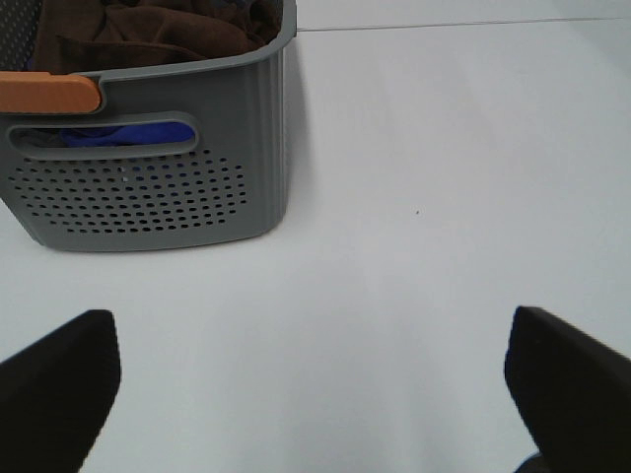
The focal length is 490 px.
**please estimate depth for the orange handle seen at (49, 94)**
291 mm

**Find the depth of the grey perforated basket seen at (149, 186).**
371 mm

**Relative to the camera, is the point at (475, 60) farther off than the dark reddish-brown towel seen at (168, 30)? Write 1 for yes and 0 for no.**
1

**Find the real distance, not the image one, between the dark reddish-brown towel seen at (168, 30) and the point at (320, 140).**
190 mm

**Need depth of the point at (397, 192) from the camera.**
491 mm

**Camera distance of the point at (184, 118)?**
321 mm

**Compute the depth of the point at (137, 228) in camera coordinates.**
408 mm

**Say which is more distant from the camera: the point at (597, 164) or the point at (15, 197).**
the point at (597, 164)

